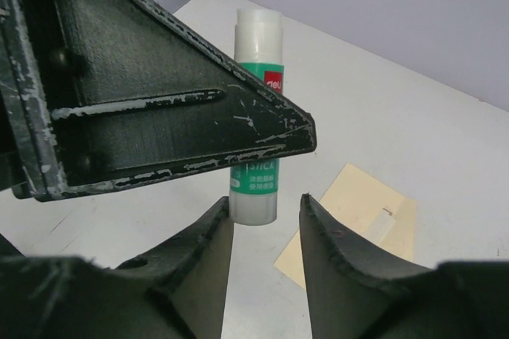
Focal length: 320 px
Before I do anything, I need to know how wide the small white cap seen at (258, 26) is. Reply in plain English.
The span of the small white cap seen at (258, 26) from edge to edge is 1.7 cm.

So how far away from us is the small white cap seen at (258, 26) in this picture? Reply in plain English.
The z-distance from the camera to the small white cap seen at (258, 26) is 11.0 cm.

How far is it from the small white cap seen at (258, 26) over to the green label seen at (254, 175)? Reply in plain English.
The segment joining the small white cap seen at (258, 26) and the green label seen at (254, 175) has a length of 5.3 cm.

